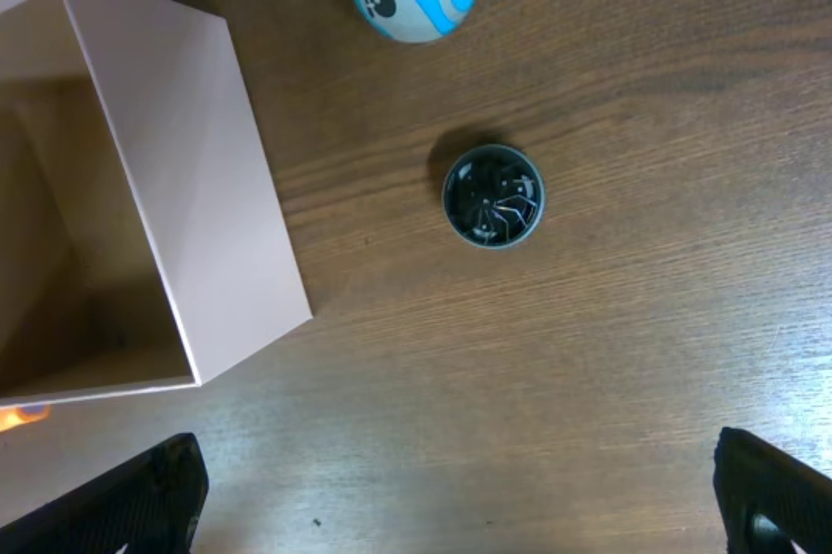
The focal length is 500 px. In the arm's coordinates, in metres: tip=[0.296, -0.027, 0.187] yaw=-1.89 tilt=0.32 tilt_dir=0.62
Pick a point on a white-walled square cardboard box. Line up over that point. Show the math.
White-walled square cardboard box: at (129, 285)
Where the gripper would land: (540, 256)
Offset right in the image ≈ -0.293 m
Offset up in the image ≈ -0.037 m
Image right, in the arm's axes = (cos(yaw), sin(yaw)) = (cos(-1.89), sin(-1.89)) = (-0.314, -0.949)
Image up, in the arm's axes = (-sin(yaw), cos(yaw)) = (0.949, -0.314)
Move = offset right × image right + offset up × image up = -0.293 × (-0.314, -0.949) + (-0.037) × (0.949, -0.314) = (0.057, 0.290) m
New position = tip + move = (0.296, -0.027) + (0.057, 0.290) = (0.353, 0.263) m
Distance to move = √(0.057² + 0.290²) = 0.296 m
Already lined up (within 0.02 m)? 0.296 ≥ 0.02, so no
